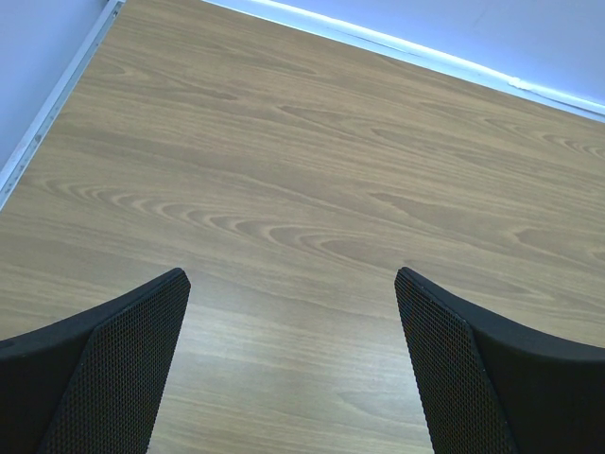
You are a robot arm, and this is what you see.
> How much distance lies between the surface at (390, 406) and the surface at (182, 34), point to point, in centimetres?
Roughly 50.3 cm.
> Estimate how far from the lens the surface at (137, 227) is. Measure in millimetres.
Roughly 371 mm.
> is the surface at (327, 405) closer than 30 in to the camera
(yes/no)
Yes.
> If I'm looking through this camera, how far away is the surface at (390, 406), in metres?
Roughly 0.352 m.
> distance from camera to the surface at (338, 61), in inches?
Roughly 20.1 in.
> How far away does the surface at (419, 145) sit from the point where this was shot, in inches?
Roughly 18.9 in.
